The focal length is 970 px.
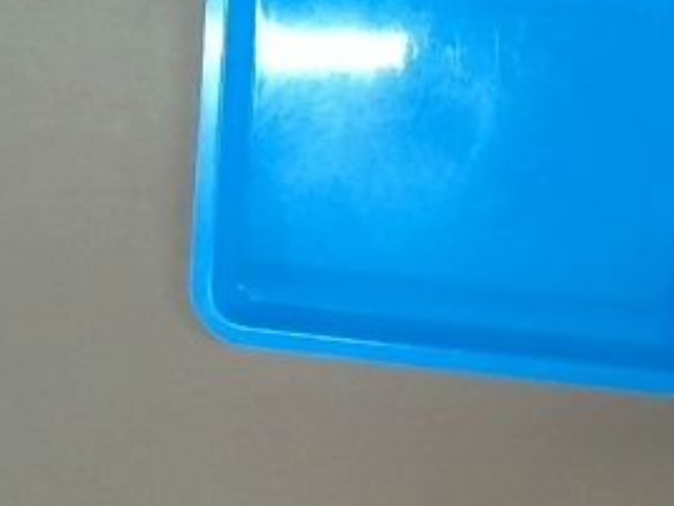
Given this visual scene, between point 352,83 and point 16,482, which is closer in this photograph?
point 352,83

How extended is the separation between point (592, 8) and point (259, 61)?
0.675ft

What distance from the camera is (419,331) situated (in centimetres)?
60.4

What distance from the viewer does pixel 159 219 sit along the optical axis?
637 mm

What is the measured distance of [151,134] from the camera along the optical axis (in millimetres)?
630

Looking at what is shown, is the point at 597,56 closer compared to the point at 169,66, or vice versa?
the point at 597,56

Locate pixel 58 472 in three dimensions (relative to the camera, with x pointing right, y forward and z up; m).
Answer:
(-0.187, 0.671, -0.149)

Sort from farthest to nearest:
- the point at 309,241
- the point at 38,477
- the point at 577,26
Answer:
the point at 38,477 → the point at 309,241 → the point at 577,26

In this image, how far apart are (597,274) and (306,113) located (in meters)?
0.21

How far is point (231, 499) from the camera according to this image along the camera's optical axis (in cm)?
65.2

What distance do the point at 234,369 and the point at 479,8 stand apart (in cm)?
27.6

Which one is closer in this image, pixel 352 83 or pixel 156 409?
pixel 352 83

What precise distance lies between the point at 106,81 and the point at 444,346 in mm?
271

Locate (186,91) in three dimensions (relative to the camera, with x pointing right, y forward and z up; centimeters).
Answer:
(-9.3, 62.3, 10.1)

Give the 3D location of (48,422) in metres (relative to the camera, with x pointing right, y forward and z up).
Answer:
(-0.192, 0.667, -0.114)

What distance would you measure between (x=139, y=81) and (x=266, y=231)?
12.4cm

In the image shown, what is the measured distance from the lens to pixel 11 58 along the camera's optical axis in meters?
0.64

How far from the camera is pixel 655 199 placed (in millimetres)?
581

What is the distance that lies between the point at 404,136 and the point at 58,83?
0.22m

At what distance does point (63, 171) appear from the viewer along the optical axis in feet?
2.11

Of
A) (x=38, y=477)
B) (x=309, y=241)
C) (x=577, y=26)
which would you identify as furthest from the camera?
(x=38, y=477)

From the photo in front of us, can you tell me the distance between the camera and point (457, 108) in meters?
0.59

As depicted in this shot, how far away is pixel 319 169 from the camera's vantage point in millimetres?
614
